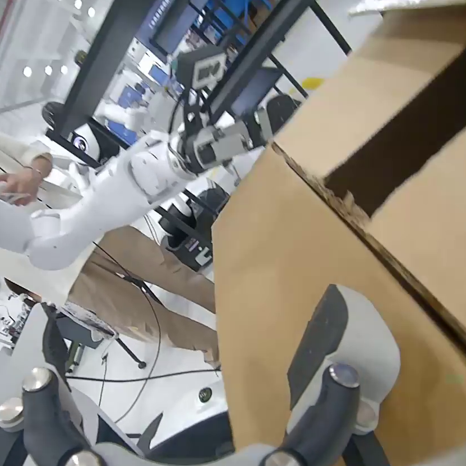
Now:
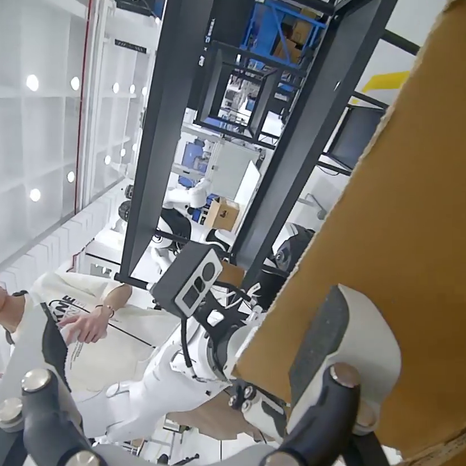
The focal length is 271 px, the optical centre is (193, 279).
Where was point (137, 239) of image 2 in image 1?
[79, 101]
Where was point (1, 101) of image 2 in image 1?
out of view
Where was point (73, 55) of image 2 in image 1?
out of view
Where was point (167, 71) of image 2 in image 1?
out of view
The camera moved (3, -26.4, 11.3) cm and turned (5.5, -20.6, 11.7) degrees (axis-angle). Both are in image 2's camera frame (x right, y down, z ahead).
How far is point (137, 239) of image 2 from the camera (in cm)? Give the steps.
In image 1: (79, 101)
Lens distortion: too large to triangulate
Depth: about 71.0 cm
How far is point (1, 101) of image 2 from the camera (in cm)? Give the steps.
In image 1: out of view, so can't triangulate
Depth: about 373.5 cm
